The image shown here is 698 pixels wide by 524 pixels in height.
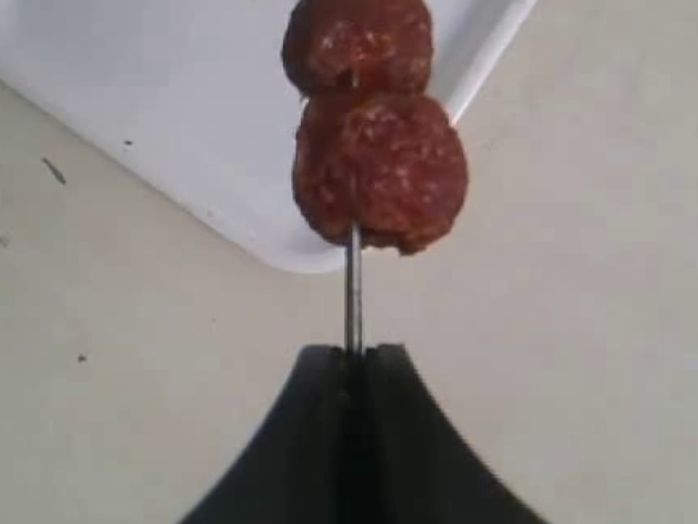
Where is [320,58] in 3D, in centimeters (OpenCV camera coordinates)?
(-0.4, -2.8, 10.9)

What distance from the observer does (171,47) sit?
281 millimetres

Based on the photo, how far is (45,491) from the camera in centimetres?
28.6

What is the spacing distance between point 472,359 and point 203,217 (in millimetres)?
100

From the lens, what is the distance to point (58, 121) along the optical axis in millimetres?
293

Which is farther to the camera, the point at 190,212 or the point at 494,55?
the point at 190,212

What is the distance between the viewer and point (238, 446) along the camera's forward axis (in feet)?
0.883

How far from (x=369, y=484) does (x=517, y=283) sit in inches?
6.23

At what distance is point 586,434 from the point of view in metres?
0.243

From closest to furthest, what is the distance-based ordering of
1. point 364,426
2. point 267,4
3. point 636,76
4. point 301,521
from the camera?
point 301,521 < point 364,426 < point 636,76 < point 267,4

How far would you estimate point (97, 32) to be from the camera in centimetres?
28.8

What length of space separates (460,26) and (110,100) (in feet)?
0.423

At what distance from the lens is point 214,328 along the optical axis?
0.897 feet

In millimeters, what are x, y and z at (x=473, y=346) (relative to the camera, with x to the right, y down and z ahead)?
(39, 26, 252)

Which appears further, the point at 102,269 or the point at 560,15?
the point at 102,269

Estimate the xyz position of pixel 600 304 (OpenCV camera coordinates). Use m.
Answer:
(0.076, 0.013, 0.243)

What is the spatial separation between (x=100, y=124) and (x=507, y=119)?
14.5 centimetres

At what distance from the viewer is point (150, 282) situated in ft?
0.920

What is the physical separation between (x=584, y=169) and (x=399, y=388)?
0.164 m

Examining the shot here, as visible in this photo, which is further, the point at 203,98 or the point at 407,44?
the point at 203,98

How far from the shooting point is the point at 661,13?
24.2 cm

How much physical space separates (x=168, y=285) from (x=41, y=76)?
0.310 feet

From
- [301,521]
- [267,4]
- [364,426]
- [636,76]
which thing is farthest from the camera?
[267,4]
